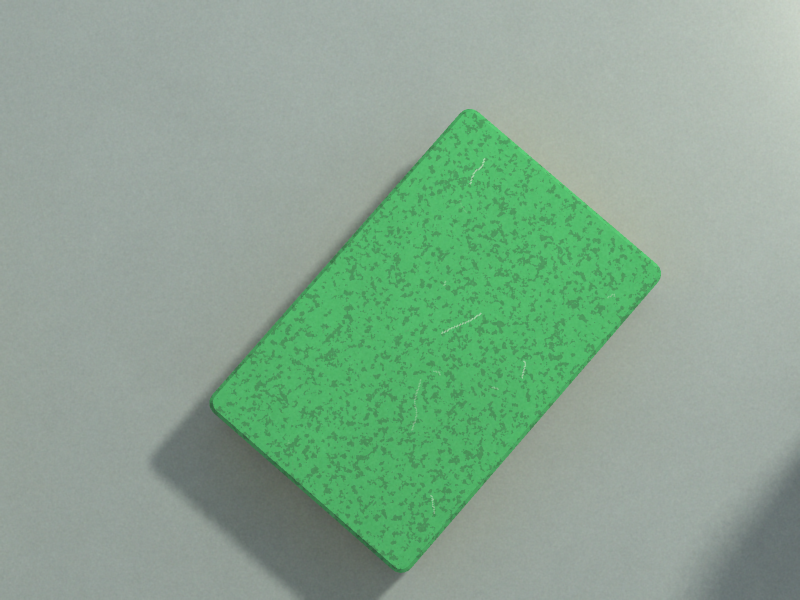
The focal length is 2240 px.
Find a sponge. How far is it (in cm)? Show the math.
Location: (435, 340)
Edges: (303, 491), (567, 188)
Span in pixels = √((567 − 303)² + (491 − 188)²) = 402 px
Real span ≈ 11.0 cm
Distance from the camera = focal length × real span / span in pixels = 2240 × 11.0 / 402 = 61.3 cm
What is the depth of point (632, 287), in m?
0.61
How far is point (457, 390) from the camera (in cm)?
61.0
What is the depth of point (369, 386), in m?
0.61
